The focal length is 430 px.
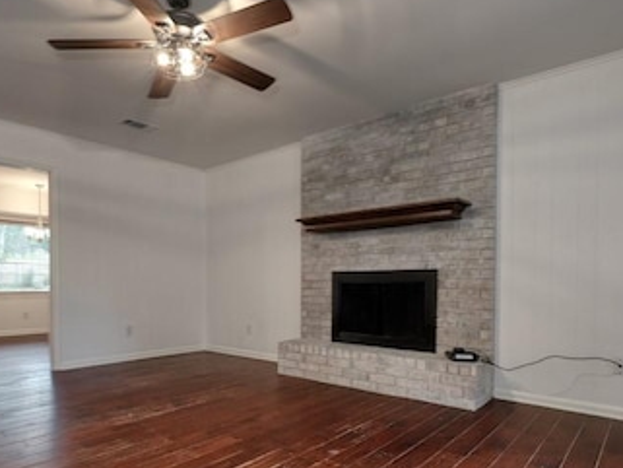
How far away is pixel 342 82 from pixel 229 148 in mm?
1890

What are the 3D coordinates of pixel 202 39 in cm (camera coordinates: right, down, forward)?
(-58, -96, 229)

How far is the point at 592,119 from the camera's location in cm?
347

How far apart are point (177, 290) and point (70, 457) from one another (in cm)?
344

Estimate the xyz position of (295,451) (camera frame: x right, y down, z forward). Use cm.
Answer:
(-10, 122, 226)

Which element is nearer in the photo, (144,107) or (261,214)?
(144,107)

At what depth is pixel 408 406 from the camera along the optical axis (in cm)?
321

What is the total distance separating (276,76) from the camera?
135 inches

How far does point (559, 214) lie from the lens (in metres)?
3.50

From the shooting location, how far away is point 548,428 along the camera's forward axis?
2870 millimetres

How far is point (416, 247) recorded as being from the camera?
13.3 ft

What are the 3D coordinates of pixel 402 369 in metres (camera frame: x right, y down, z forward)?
(0.70, 1.13, 3.50)

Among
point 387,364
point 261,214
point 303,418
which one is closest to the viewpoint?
point 303,418

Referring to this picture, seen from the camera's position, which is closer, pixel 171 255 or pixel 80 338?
pixel 80 338

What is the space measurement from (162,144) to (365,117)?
87.2 inches

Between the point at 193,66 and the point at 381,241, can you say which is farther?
the point at 381,241

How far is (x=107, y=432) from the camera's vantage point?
2.41 meters

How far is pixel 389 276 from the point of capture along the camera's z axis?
416cm

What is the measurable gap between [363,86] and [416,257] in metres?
1.51

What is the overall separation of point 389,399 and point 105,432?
2147mm

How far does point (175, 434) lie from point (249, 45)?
8.26 feet

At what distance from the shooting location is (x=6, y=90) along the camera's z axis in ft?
11.0

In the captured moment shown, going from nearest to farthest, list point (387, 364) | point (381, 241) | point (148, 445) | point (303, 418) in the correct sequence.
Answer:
point (148, 445)
point (303, 418)
point (387, 364)
point (381, 241)
